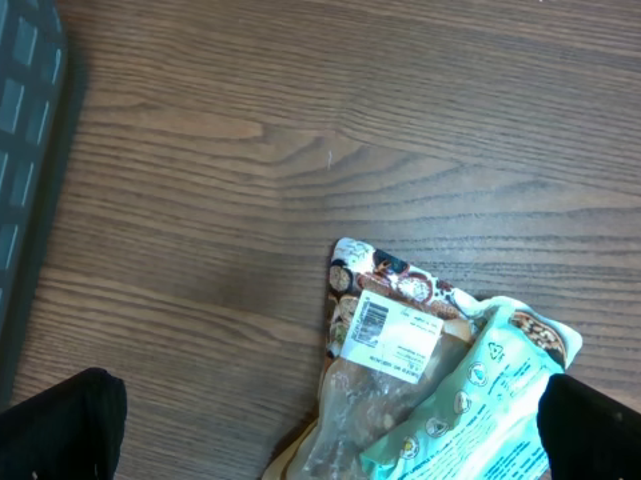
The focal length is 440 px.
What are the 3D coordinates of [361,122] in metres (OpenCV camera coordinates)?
(0.027, -0.077, 0.284)

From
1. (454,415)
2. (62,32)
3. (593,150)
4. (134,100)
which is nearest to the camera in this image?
(454,415)

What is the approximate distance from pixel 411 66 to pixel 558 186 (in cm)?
12.3

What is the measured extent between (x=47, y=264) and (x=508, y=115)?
320 millimetres

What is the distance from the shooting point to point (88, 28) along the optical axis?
301 mm

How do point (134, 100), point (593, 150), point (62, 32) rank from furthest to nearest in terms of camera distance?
1. point (134, 100)
2. point (593, 150)
3. point (62, 32)

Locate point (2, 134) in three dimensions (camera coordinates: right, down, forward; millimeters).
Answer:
(-157, -52, 215)

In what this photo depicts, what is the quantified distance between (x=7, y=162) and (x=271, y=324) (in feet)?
0.56

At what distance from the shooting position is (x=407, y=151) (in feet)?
0.92

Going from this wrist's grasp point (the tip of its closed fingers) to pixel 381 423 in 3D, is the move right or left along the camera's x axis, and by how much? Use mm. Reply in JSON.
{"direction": "right", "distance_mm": 32}

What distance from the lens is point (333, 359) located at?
24.2 cm

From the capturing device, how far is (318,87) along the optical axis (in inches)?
11.32

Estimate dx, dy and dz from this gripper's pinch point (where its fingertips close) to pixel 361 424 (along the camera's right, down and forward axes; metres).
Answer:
(0.022, 0.066, 0.139)

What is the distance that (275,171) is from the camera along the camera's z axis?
0.28 m

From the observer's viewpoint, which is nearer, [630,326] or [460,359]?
[460,359]

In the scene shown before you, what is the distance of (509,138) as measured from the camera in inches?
10.90

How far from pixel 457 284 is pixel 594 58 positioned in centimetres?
17.4

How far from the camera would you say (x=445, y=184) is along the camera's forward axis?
27.7 cm

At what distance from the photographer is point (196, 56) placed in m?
0.29

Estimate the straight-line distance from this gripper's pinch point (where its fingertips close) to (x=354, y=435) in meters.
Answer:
0.16

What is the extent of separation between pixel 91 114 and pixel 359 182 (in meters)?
0.19

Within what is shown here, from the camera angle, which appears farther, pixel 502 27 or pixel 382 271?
pixel 502 27

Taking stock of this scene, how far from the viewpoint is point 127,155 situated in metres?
0.29

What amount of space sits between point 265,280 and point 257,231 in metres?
0.03

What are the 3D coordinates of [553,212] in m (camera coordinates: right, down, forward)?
(0.148, -0.017, 0.272)

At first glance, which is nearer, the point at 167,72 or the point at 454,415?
the point at 454,415

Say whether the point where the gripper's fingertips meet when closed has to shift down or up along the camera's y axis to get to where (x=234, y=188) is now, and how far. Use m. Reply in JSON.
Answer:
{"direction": "up", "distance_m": 0.068}
